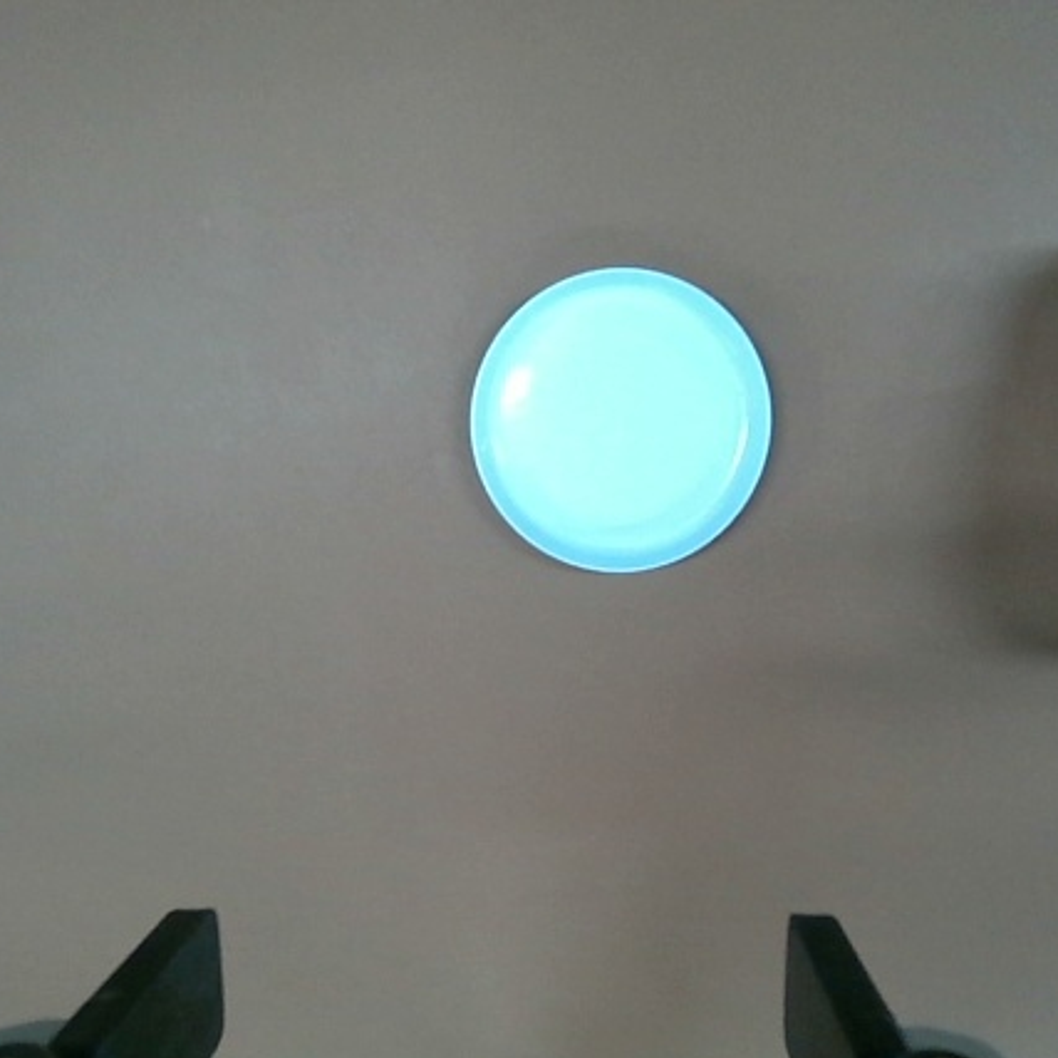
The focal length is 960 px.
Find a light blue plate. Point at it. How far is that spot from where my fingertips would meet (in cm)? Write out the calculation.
Where the fingertips would meet: pixel (502, 968), depth ≈ 16.4 cm
Light blue plate: pixel (623, 390), depth ≈ 60.2 cm
Ahead = object depth - fingertip depth = 60.2 - 16.4 = 43.8 cm
Right of the fingertips ≈ 4.8 cm
Down from the fingertips ≈ -19.7 cm
Straight-line distance = √(ahead² + right² + down²) = √(43.8² + 4.8² + (-19.7)²) = 48.3 cm
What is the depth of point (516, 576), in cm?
63.5
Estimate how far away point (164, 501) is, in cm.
63.9
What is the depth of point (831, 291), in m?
0.593
